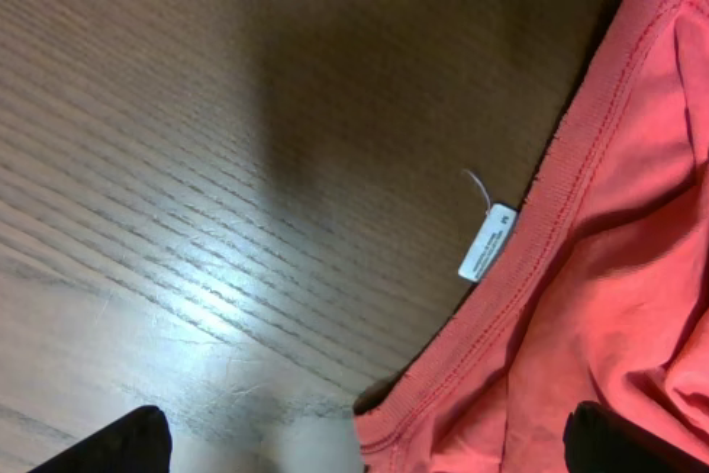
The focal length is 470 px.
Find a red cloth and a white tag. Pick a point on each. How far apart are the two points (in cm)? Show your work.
Red cloth: at (647, 306), depth ≈ 17.2 cm
White tag: at (486, 247), depth ≈ 18.7 cm
Gap across the image ≈ 6.0 cm
Depth gap = 18.7 - 17.2 = 1.5 cm
Straight-line distance = √(gap across the image² + depth gap²) = √(6.0² + 1.5²) = 6.2 cm
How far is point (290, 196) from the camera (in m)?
0.173
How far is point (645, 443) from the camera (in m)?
0.074
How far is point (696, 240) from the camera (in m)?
0.162
